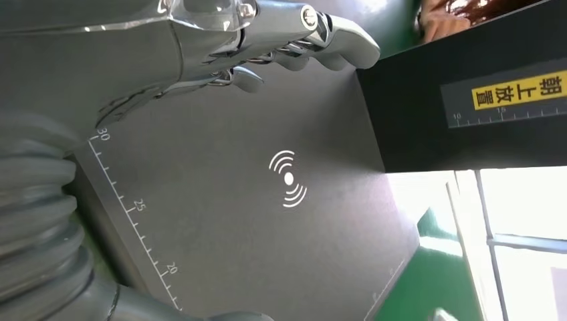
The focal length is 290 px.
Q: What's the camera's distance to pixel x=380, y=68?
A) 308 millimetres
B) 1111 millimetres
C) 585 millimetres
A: A)
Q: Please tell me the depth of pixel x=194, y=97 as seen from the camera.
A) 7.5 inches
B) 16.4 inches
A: A)
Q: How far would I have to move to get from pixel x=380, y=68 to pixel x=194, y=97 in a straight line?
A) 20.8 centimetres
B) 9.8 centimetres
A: A)
